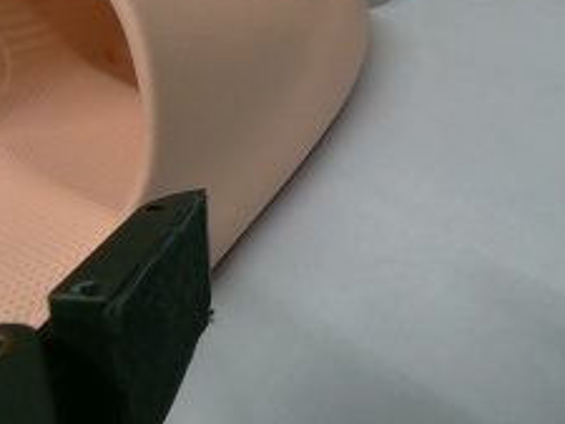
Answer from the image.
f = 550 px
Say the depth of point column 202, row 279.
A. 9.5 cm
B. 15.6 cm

A

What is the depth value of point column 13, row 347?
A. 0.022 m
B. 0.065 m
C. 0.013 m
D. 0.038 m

B

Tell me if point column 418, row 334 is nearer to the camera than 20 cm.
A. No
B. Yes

B

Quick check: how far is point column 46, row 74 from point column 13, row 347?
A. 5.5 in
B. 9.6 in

A

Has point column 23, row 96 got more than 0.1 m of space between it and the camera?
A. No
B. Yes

B

